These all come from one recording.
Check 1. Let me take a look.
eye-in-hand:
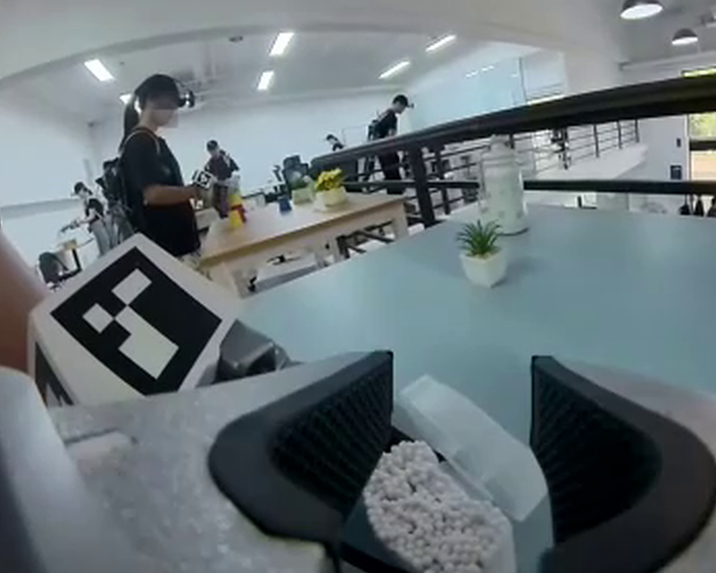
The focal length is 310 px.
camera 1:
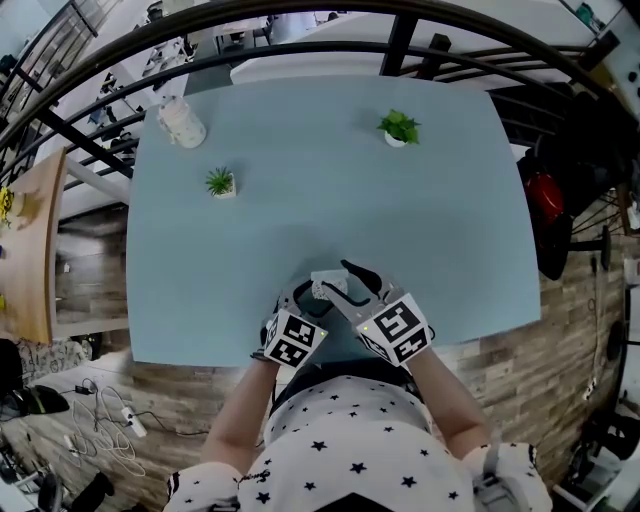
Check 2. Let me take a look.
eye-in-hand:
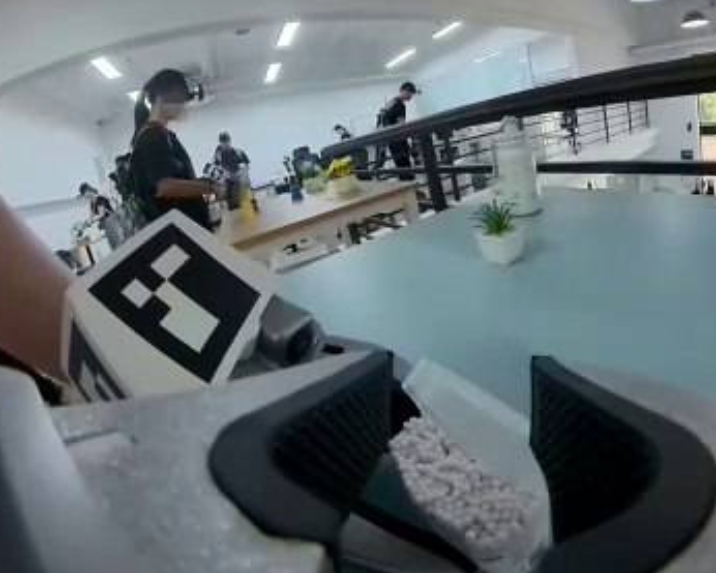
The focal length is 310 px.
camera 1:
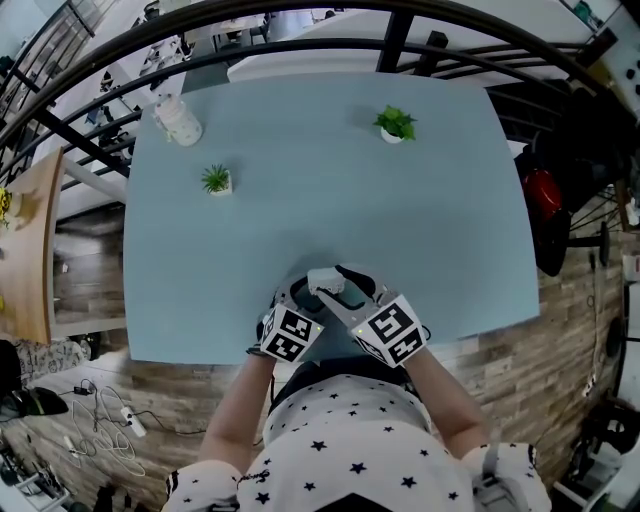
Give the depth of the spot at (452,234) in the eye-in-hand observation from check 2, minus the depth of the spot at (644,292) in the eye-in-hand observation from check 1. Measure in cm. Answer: 31
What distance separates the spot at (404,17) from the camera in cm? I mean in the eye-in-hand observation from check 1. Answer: 243
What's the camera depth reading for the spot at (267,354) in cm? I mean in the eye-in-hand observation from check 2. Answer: 15
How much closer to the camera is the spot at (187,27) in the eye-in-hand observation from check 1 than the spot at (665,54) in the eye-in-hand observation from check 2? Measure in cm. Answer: 77
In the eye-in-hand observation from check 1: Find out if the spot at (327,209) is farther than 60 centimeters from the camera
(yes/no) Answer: Yes.
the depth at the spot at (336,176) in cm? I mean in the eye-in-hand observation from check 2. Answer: 146
